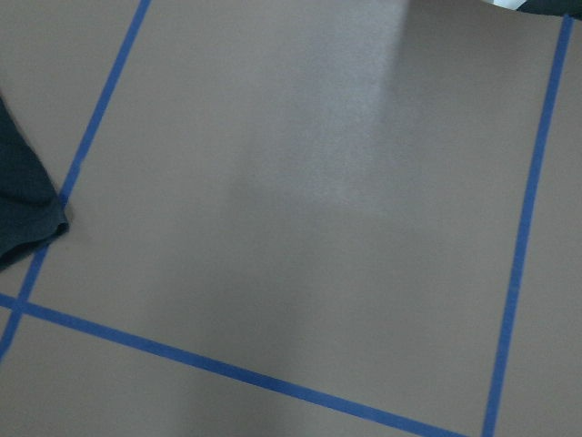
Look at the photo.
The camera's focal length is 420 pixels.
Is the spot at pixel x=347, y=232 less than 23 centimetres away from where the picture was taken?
No

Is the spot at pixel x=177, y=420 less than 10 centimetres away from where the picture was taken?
No

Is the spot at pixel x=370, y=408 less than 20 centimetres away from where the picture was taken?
No

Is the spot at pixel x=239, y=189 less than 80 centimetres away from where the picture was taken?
Yes

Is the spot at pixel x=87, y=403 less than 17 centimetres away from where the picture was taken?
No

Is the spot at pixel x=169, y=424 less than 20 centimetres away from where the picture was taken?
No

